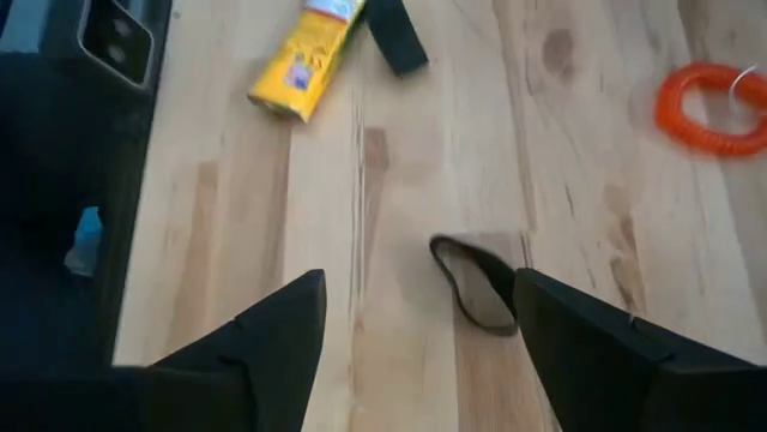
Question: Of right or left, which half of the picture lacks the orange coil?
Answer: Left.

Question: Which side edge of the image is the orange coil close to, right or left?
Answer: Right.

